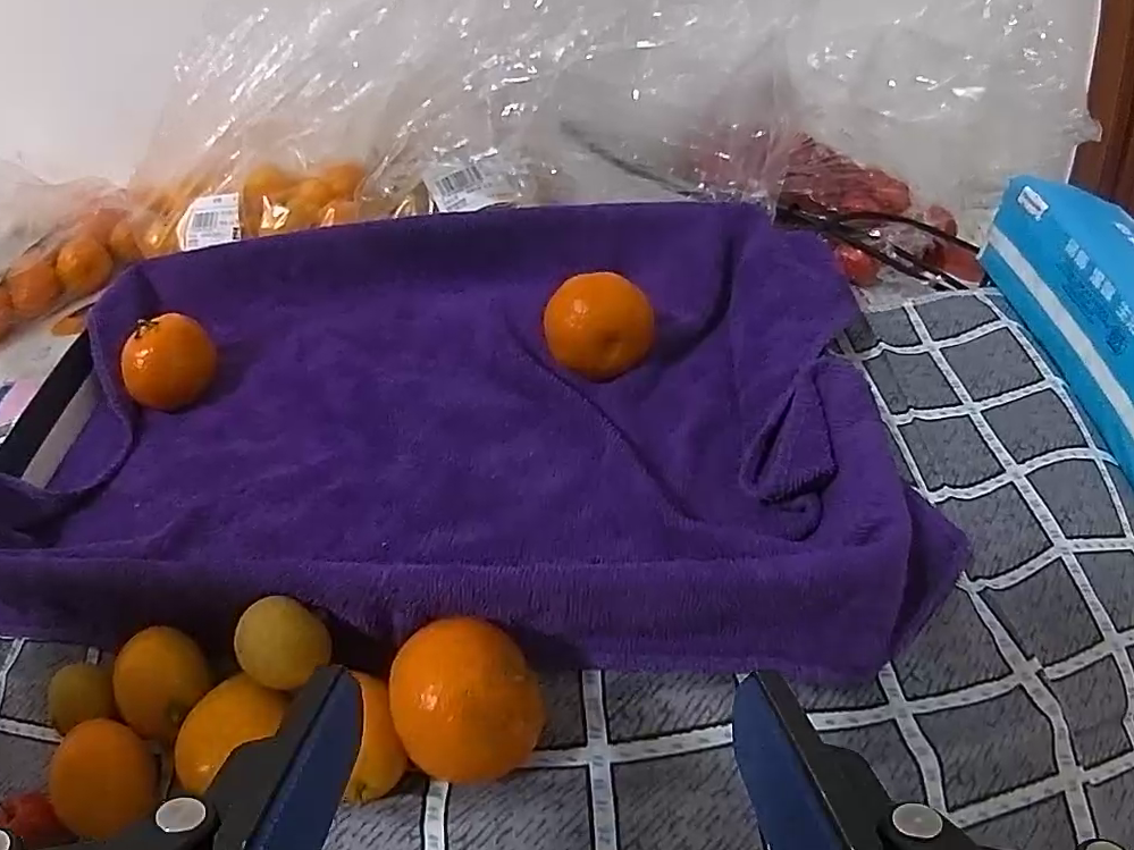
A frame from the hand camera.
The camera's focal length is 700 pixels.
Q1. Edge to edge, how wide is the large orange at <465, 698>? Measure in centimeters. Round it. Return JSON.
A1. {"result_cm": 4}

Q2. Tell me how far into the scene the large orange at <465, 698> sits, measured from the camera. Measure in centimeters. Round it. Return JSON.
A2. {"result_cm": 15}

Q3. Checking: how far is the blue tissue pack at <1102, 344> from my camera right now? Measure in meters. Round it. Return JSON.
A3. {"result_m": 0.21}

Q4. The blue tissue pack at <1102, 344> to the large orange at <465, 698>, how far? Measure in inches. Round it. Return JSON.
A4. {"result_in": 11}

